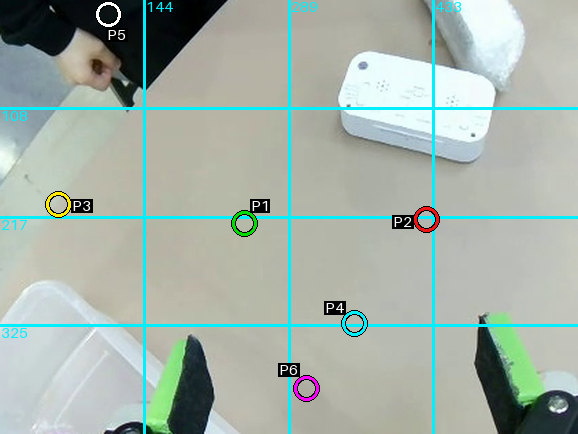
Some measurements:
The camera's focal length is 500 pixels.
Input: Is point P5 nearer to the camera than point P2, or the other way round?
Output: Point P2 is in front.
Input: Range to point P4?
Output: Roughly 421 mm from the viewpoint.
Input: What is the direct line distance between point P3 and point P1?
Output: That's roughly 225 mm.
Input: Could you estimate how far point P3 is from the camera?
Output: The depth is 517 mm.
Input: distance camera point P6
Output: Around 414 mm.
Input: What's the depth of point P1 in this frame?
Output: Maybe 467 mm.
